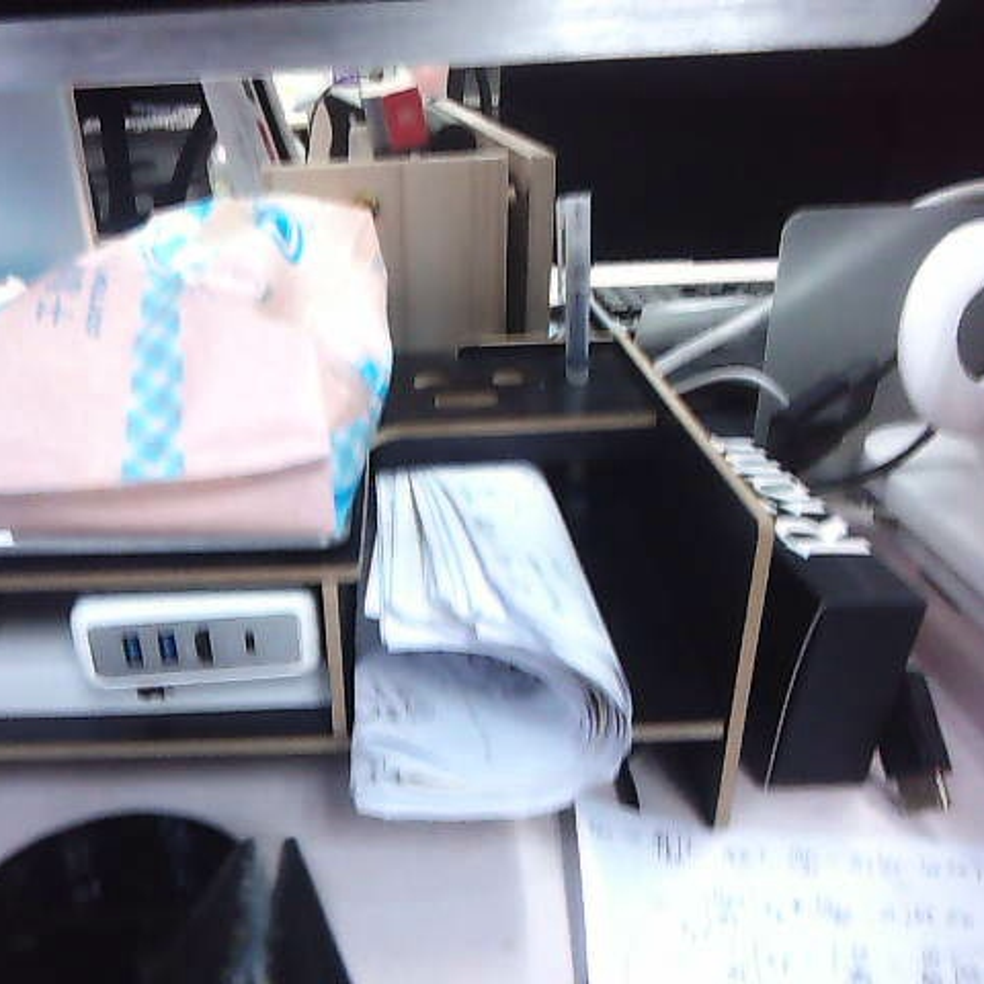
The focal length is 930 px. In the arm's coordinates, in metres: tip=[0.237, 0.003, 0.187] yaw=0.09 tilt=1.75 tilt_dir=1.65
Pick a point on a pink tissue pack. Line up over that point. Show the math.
Pink tissue pack: at (183, 384)
Where the gripper would land: below the image
Gap right in the image ≈ -0.047 m
Gap up in the image ≈ 0.185 m
Image right, in the arm's axes = (cos(yaw), sin(yaw)) = (cos(0.09), sin(0.09)) = (0.996, 0.090)
Image up, in the arm's axes = (-sin(yaw), cos(yaw)) = (-0.090, 0.996)
Move = gap right × image right + gap up × image up = -0.047 × (0.996, 0.090) + 0.185 × (-0.090, 0.996) = (-0.063, 0.180) m
Goal = tip + move = (0.237, 0.003) + (-0.063, 0.180) = (0.174, 0.183) m
Distance to move = √((-0.063)² + 0.180²) = 0.191 m
Lined up to begin with (within 0.02 m)? 0.191 ≥ 0.02, so no
